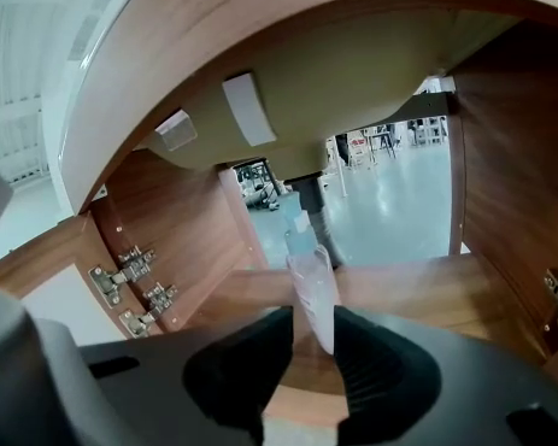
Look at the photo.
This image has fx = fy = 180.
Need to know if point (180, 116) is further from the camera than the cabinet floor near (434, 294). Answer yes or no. no
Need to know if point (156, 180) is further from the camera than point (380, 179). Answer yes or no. no
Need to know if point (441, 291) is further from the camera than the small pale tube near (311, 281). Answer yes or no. yes
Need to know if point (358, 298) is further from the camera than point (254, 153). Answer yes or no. yes
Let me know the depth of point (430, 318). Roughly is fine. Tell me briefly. Roughly 169 millimetres from the viewpoint.
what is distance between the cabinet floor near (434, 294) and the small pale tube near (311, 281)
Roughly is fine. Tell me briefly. Roughly 205 millimetres in a straight line.
